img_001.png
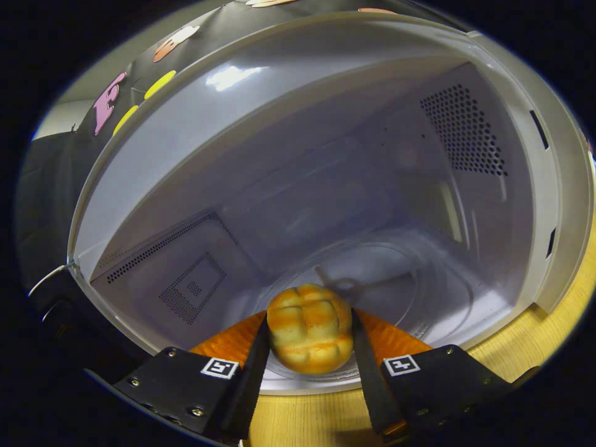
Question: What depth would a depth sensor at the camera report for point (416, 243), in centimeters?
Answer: 19.3cm or so.

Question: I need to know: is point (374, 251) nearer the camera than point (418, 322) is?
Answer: No

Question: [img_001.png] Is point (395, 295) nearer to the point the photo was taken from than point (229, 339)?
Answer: No

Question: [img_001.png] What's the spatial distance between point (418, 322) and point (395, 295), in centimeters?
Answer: Somewhere around 4.2cm.

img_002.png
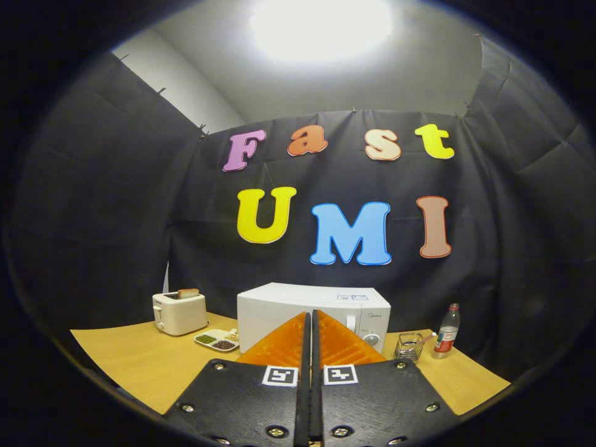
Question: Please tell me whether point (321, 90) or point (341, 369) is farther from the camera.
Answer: Point (321, 90) is the farther one.

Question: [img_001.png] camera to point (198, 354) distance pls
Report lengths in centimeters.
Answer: 6.4cm.

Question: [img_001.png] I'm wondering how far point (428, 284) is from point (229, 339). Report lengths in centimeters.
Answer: It comes to 16.0cm.

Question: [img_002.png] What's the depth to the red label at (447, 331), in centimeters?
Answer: Close to 36.7cm.

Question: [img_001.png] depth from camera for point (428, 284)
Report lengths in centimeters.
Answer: I'd say 14.2cm.

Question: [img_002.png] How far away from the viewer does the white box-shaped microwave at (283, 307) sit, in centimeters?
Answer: Roughly 44.7cm.

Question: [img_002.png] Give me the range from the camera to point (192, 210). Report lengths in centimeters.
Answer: It's about 108.2cm away.

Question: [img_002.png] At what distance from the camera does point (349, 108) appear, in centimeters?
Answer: The depth is 208.4cm.

